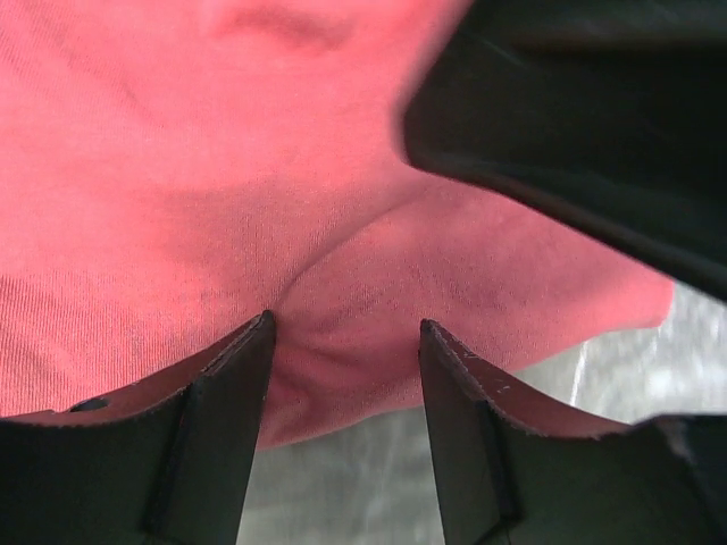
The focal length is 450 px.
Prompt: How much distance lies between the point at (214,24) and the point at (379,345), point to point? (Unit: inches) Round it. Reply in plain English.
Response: The segment joining the point at (214,24) and the point at (379,345) has a length of 5 in.

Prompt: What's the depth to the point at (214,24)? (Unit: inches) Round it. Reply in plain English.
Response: In camera coordinates, the point at (214,24) has a depth of 5 in.

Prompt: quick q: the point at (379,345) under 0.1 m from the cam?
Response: No.

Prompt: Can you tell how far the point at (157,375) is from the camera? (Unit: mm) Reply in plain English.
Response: Looking through the camera, the point at (157,375) is about 94 mm away.

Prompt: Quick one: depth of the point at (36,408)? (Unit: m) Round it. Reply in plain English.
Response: The point at (36,408) lies at roughly 0.12 m from the camera.

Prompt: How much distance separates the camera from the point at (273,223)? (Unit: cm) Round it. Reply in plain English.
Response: From where the picture was taken, the point at (273,223) is about 14 cm away.

